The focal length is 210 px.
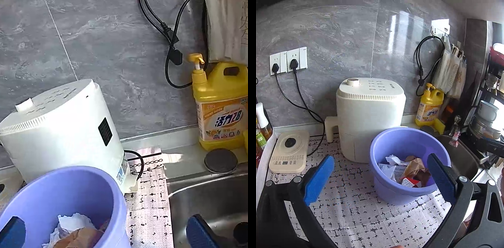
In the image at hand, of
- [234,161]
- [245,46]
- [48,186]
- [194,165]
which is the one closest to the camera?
[48,186]

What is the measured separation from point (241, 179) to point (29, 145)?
444mm

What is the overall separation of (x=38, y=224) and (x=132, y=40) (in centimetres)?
43.1

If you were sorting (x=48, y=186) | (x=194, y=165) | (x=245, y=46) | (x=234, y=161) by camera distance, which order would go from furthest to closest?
(x=194, y=165) → (x=234, y=161) → (x=245, y=46) → (x=48, y=186)

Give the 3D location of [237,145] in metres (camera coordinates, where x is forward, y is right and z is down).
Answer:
(0.461, 0.291, 0.044)

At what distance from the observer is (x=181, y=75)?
48.0cm

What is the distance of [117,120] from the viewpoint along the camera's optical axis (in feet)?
1.797

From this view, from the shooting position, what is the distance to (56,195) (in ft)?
1.031

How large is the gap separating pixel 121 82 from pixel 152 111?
10.9 cm

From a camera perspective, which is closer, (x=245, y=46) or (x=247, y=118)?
(x=245, y=46)

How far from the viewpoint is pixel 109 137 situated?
39.5cm

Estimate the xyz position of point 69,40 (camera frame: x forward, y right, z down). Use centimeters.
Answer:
(45.4, -12.6, -20.7)

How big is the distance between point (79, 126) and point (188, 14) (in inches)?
13.91

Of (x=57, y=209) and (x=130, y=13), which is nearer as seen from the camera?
(x=57, y=209)

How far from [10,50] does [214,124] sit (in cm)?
54.2

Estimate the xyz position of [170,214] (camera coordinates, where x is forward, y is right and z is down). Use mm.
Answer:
(404, 105, 192)

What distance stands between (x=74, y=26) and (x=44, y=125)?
0.910 feet

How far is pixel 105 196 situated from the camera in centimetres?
27.7

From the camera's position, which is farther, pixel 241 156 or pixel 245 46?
pixel 241 156

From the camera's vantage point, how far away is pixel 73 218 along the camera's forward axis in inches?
11.86

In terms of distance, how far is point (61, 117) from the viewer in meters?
0.299

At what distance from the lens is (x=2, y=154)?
61.5 centimetres

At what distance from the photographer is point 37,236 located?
29.1 cm
